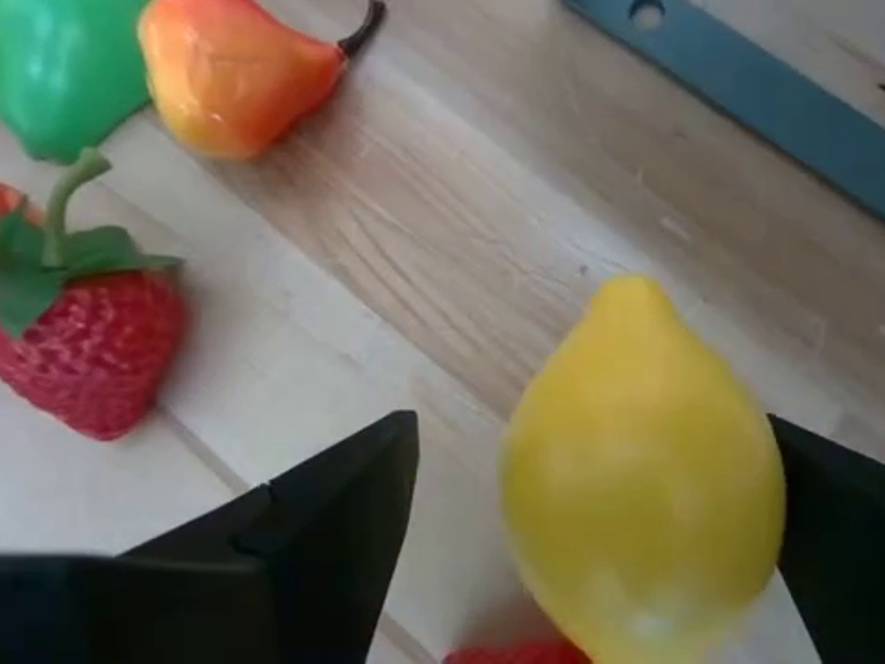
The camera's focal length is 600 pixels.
Operator: Which should a helper touch first if told to work through the objects from left to right in this photo, the yellow lemon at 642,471 or the strawberry at 76,312? Return JSON.
Robot: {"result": "the strawberry"}
Operator: To bring the strawberry at 76,312 into the middle of the view after focusing on the yellow lemon, should I tell the operator to pan left or right? Return JSON.
Robot: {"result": "left"}
Operator: If the screen darkens row by row starting at the top, which of the strawberry at 76,312 or the yellow lemon goes dark first? Return JSON.
Robot: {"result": "the strawberry"}
